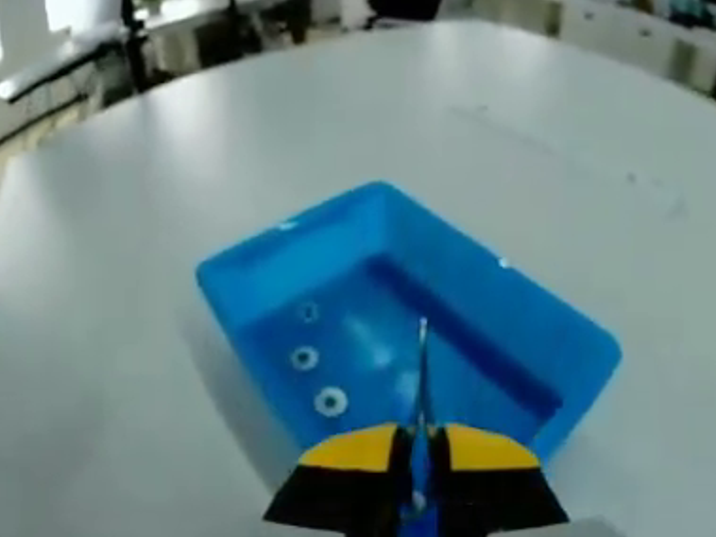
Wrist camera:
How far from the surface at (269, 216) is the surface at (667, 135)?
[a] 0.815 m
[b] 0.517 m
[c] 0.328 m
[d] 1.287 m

b

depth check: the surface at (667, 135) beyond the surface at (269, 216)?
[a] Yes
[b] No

a

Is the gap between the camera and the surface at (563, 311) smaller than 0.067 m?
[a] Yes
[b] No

b

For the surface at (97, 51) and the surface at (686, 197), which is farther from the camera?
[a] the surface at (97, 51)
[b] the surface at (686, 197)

a

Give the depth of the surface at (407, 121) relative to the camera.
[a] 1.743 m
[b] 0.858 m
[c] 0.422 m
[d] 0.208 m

c

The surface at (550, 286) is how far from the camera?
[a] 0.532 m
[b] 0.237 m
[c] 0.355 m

b

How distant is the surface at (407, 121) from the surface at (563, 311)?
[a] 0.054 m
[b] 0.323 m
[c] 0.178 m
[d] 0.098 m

b

